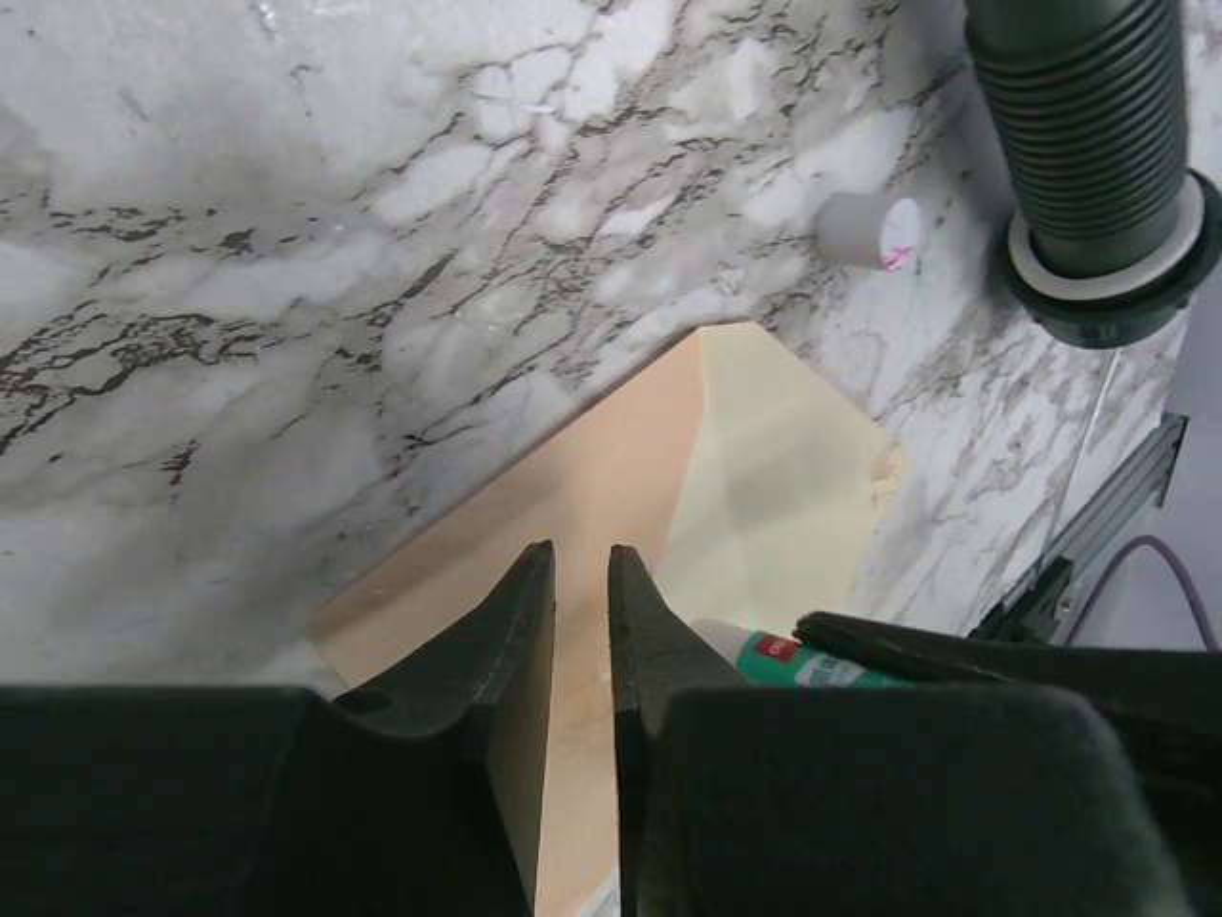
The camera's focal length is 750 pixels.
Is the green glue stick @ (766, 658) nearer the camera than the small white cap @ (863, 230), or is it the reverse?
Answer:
I'd say the green glue stick.
